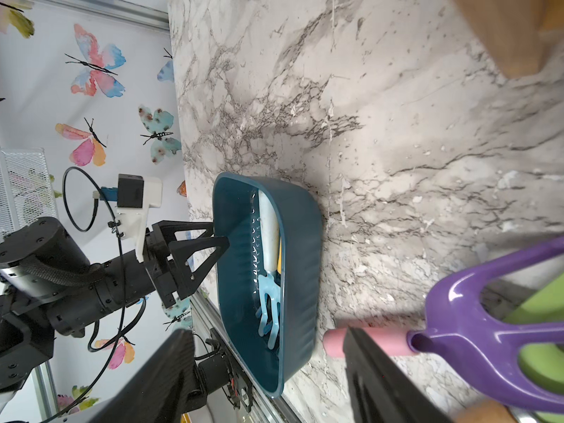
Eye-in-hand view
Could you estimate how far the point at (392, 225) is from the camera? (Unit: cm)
20.1 cm

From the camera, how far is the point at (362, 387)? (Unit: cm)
8.4 cm

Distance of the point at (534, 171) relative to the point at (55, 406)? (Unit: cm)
94.3 cm

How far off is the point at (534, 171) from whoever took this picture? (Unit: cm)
13.7 cm

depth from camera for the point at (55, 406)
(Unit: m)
0.547 m

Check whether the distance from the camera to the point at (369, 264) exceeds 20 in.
no

